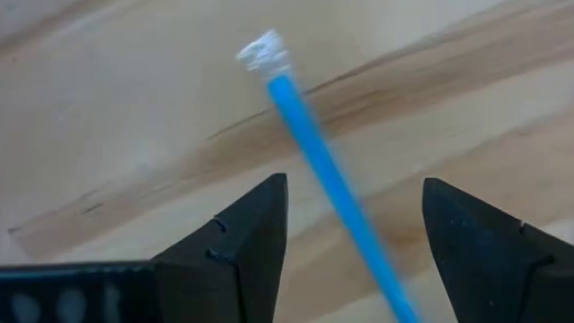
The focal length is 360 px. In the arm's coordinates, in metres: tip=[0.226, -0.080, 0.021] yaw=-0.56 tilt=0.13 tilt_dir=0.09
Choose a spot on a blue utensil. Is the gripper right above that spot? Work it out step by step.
Blue utensil: at (324, 176)
Going straight down, the gripper lands at: (347, 162)
Gap right in the image ~ -0.008 m
Gap up in the image ~ -0.005 m
Image right, in the arm's axes = (cos(yaw), sin(yaw)) = (cos(-0.56), sin(-0.56)) = (0.847, -0.531)
Image up, in the arm's axes = (-sin(yaw), cos(yaw)) = (0.531, 0.847)
Move = gap right * image right + gap up * image up = -0.008 * (0.847, -0.531) + (-0.005) * (0.531, 0.847) = (-0.009, 0.000) m
Target = tip + move = (0.226, -0.080) + (-0.009, 0.000) = (0.217, -0.080) m
Distance to move = sqrt((-0.009)**2 + 0.000**2) = 0.009 m
Lined up (within 0.02 m)? 0.009 < 0.02, so yes
